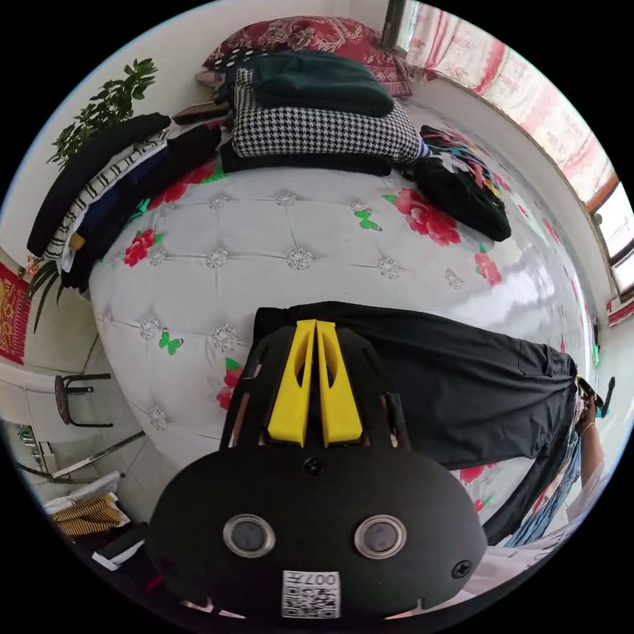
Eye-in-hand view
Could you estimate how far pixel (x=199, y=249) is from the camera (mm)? Maybe 203 mm.
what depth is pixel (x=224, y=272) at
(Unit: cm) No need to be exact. 20 cm.
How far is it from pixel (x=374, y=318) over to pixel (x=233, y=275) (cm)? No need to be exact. It comes to 17 cm.
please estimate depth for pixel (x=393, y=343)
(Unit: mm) I'd say 184 mm.
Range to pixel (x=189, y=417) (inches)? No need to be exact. Depth: 6 in.
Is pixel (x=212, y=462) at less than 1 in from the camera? No.
